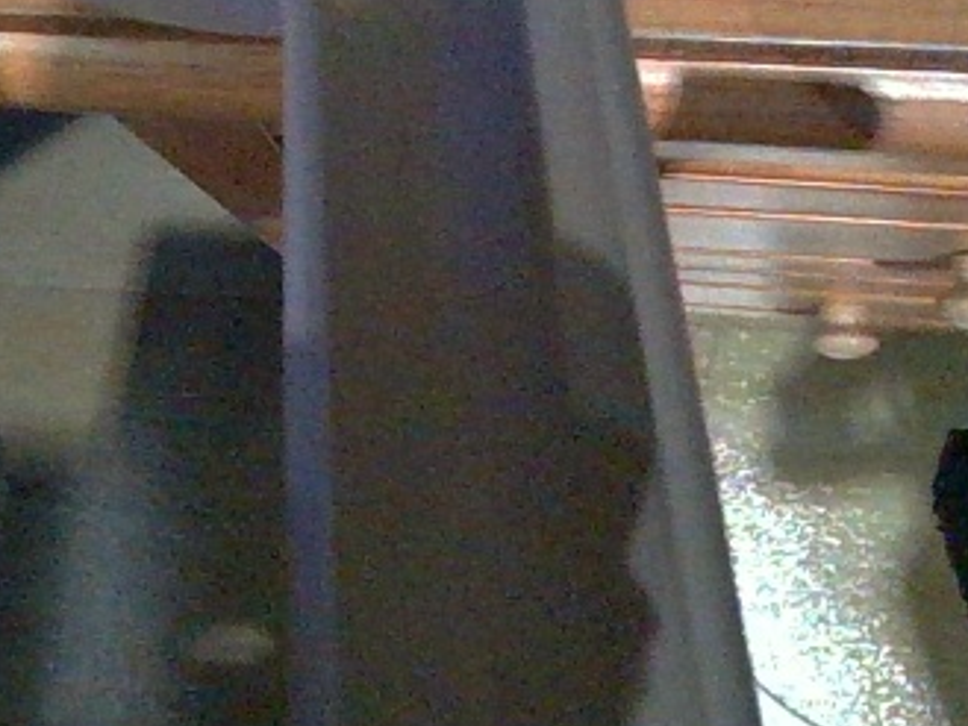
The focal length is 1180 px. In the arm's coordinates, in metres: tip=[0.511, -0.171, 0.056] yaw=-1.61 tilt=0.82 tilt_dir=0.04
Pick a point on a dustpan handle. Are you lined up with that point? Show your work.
Dustpan handle: at (457, 230)
Spot straight below the gripper: (466, 461)
Error right in the image: about -0.001 m
Error up in the image: about 0.019 m
Image right, in the arm's axes = (cos(yaw), sin(yaw)) = (cos(-1.61), sin(-1.61)) = (-0.039, -0.999)
Image up, in the arm's axes = (-sin(yaw), cos(yaw)) = (0.999, -0.039)
Move = error right * image right + error up * image up = -0.001 * (-0.039, -0.999) + 0.019 * (0.999, -0.039) = (0.019, 0.000) m
Target = tip + move = (0.511, -0.171) + (0.019, 0.000) = (0.530, -0.171) m
Length of the move = sqrt(0.019^2 + 0.000^2) = 0.019 m
Lined up (within 0.02 m)? 0.019 < 0.02, so yes
